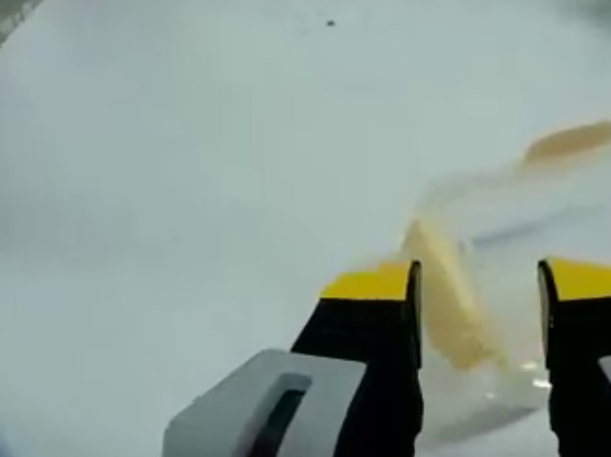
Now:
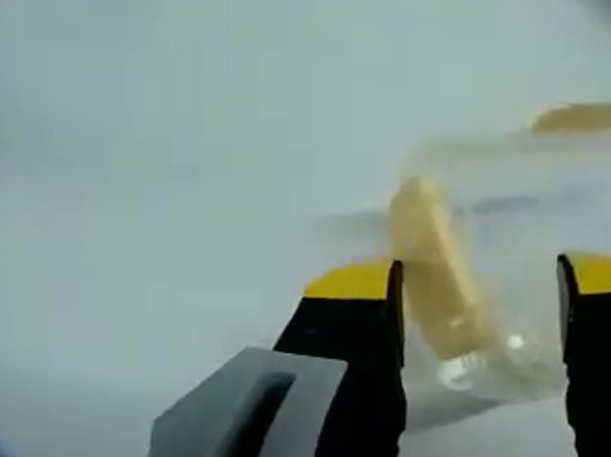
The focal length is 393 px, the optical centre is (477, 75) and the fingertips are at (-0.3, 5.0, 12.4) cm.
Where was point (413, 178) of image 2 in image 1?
[417, 219]
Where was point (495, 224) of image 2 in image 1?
[500, 253]
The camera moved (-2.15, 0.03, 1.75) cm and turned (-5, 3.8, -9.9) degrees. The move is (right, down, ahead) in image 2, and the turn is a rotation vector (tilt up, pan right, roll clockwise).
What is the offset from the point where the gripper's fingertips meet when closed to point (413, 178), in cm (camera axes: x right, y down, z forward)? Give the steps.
Same point in image 1: (417, 219)
Lens distortion: too large to triangulate
Depth ≈ 13.4 cm
Right of the camera = (x - centre x) × depth / focal length = (413 - 477) × 13.4 / 393 = -2.2 cm
Down from the camera = (y - centre y) × depth / focal length = (178 - 75) × 13.4 / 393 = 3.5 cm
From the fingertips = (right, down, depth) - fingertips = (-2.2, 3.5, 13.4) - (-0.3, 5.0, 12.4) = (-1.9, -1.5, 1.0) cm
Is that point where the fingertips would close? maybe
